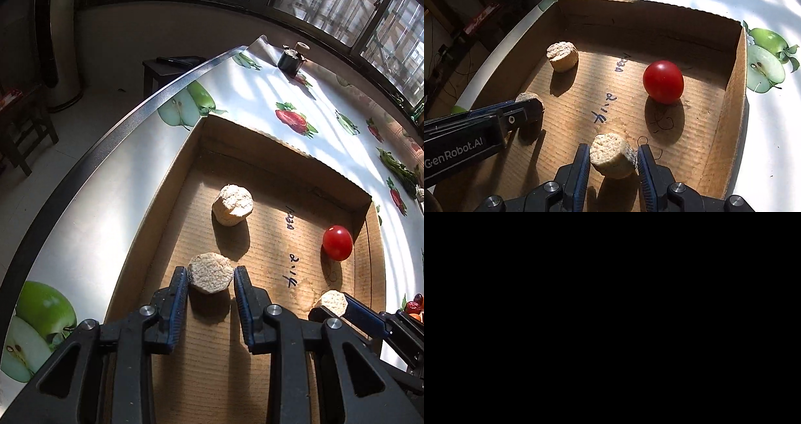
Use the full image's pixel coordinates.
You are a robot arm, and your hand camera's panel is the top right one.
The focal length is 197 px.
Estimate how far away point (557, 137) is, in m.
0.157
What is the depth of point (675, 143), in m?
0.133
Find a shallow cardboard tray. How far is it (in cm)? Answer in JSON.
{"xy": [737, 76], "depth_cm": 12.0}
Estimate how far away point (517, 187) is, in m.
0.143
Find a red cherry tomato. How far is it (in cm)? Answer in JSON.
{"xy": [663, 81], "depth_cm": 12.8}
